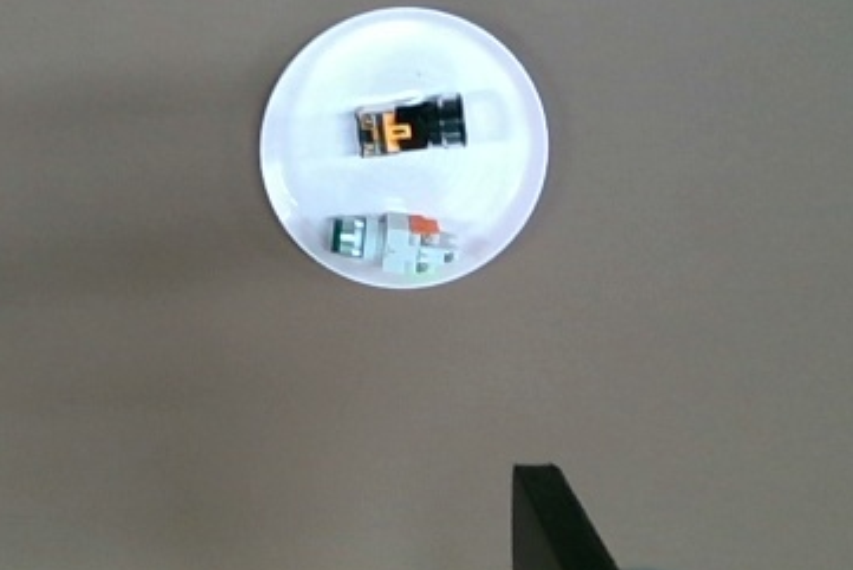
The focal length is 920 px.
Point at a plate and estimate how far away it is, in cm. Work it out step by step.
Pixel: (395, 55)
Opposite edges: (261, 147), (549, 147)
Size in the image = 549 − 261 = 288 px
Real size ≈ 18.7 cm
Distance = focal length × real size / size in the image = 920 × 18.7 / 288 = 59.7 cm
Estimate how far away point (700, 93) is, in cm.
59.3
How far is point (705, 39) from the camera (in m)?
0.586
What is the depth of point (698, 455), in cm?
64.5
